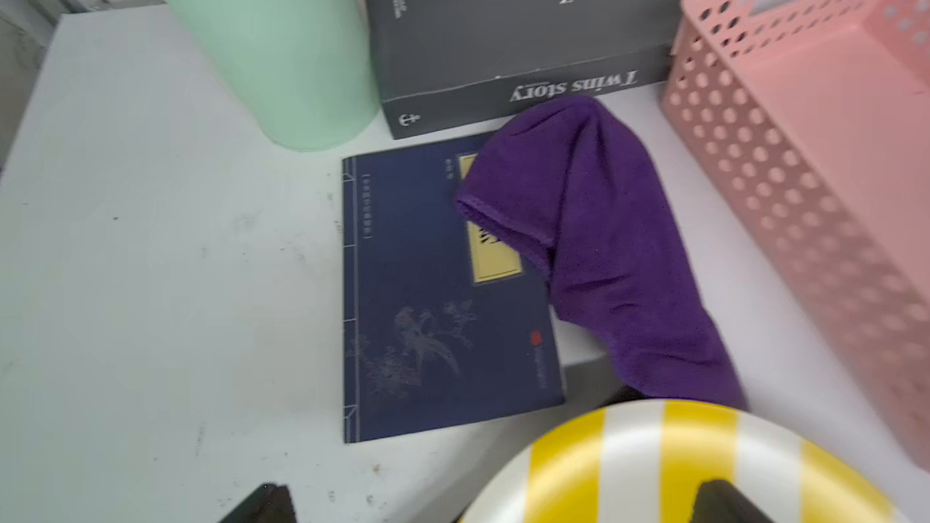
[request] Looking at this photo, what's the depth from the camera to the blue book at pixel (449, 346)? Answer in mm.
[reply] The depth is 267 millimeters.
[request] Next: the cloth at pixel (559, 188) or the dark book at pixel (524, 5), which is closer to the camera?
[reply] The cloth is closer to the camera.
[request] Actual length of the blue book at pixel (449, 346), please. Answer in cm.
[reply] That's around 18.3 centimeters.
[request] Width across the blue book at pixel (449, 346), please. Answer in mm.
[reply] I'd put it at 123 millimeters.
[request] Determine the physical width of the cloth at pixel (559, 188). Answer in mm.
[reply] Roughly 89 millimeters.
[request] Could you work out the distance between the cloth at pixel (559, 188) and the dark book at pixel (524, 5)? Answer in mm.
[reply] Estimated: 149 millimeters.
